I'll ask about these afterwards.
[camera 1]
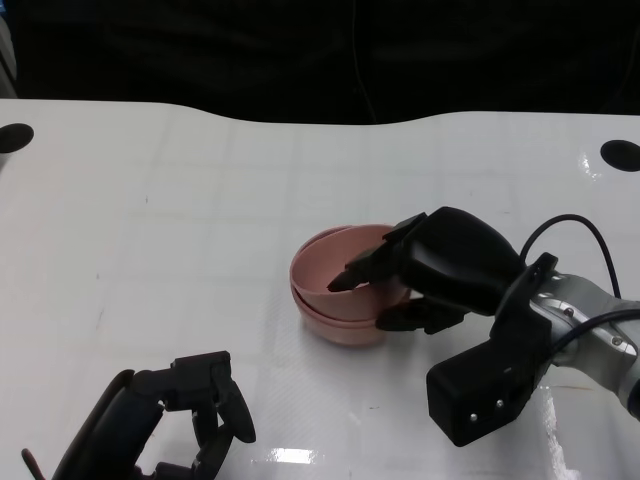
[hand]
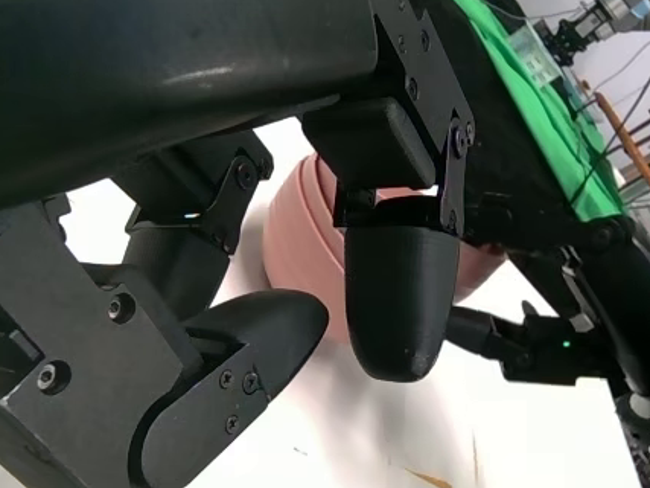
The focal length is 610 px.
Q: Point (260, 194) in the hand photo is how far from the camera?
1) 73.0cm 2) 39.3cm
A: 2)
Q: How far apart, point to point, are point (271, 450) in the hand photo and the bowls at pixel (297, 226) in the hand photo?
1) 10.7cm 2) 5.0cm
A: 1)
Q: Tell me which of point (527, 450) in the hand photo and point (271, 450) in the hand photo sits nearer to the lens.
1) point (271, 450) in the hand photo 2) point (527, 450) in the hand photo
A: 1)
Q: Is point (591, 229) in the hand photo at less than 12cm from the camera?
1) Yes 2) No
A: 2)
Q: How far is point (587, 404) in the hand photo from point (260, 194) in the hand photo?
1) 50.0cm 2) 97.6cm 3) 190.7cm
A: 1)
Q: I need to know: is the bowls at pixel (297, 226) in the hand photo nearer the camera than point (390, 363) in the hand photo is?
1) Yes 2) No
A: 2)
